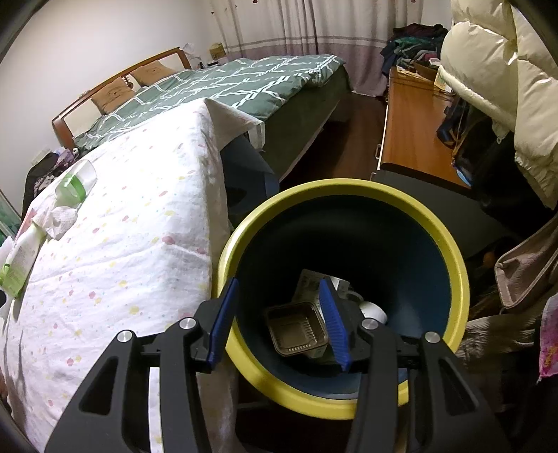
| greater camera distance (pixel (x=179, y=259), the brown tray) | The brown tray. |
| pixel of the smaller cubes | No smaller cubes in this image. |
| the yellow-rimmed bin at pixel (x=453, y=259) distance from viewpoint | 15.5 cm. |
